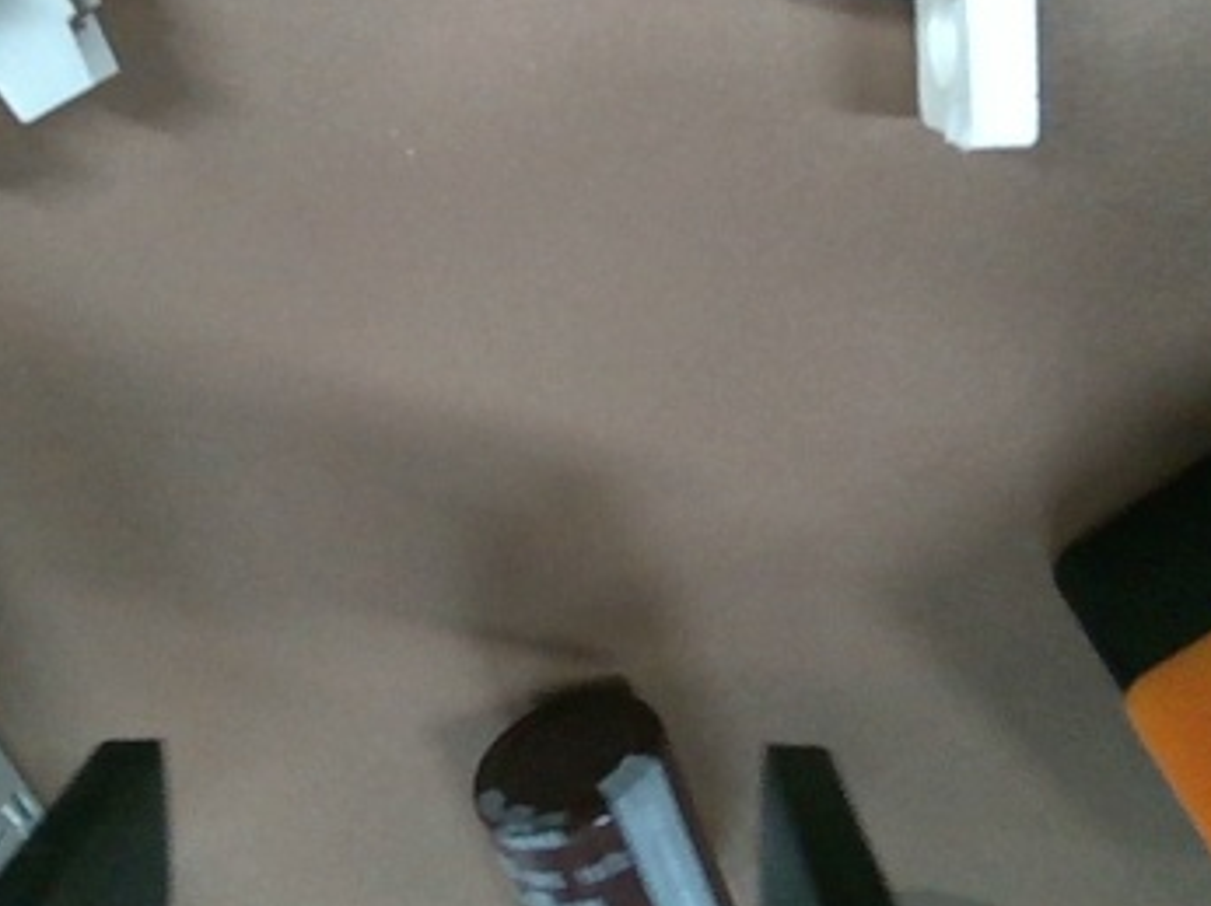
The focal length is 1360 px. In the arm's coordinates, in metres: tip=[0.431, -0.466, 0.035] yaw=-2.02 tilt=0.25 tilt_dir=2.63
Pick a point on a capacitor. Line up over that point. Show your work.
Capacitor: pixel (617, 869)
Going straight down, the gripper lands at: (482, 651)
Offset right in the picture ≈ 0.019 m
Offset up in the picture ≈ -0.014 m
Picture right, in the arm's axes = (cos(yaw), sin(yaw)) = (cos(-2.02), sin(-2.02)) = (-0.434, -0.901)
Picture up, in the arm's axes = (-sin(yaw), cos(yaw)) = (0.901, -0.434)
Move = offset right × picture right + offset up × picture up = 0.019 × (-0.434, -0.901) + (-0.014) × (0.901, -0.434) = (-0.021, -0.011) m
Target = tip + move = (0.431, -0.466) + (-0.021, -0.011) = (0.410, -0.477) m
Length of the move = √((-0.021)² + (-0.011)²) = 0.024 m
Lined up before moving (within 0.02 m)? 0.024 ≥ 0.02, so no
